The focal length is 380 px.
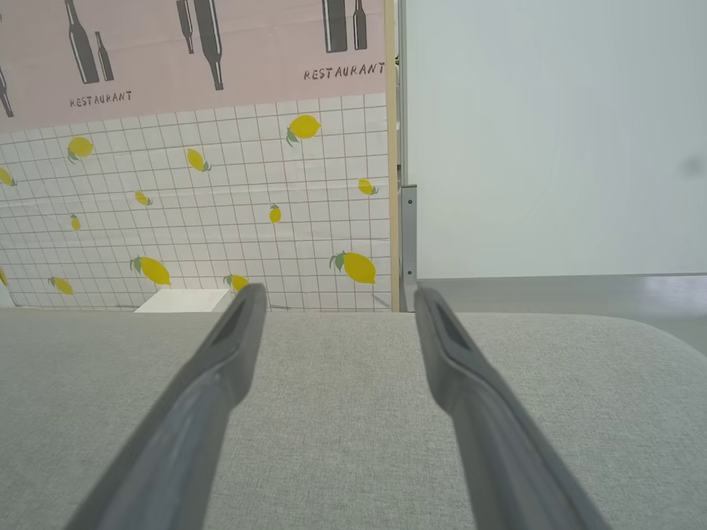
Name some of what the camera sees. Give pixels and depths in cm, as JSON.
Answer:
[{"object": "pink board", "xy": [144, 57], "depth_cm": 81.9}]

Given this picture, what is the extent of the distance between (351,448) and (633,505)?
7.31 inches

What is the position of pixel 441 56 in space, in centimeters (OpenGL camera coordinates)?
(21.0, 50.2, -91.6)

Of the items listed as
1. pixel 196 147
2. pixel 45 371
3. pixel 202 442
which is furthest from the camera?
pixel 196 147

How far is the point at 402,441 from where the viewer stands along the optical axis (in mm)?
298

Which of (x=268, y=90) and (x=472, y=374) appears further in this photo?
(x=268, y=90)

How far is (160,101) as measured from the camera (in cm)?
85.7

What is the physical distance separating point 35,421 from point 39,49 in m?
0.952

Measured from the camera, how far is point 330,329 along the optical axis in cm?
45.6

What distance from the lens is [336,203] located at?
3.033ft

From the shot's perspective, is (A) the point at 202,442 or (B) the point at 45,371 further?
(B) the point at 45,371

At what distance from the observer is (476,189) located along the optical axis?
1041 mm

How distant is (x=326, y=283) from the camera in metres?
1.017

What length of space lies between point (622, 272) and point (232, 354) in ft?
4.211

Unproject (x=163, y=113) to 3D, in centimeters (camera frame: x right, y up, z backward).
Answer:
(-45.5, 36.5, -86.8)

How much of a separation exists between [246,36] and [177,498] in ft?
3.037

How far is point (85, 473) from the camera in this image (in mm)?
274

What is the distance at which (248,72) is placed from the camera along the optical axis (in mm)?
819
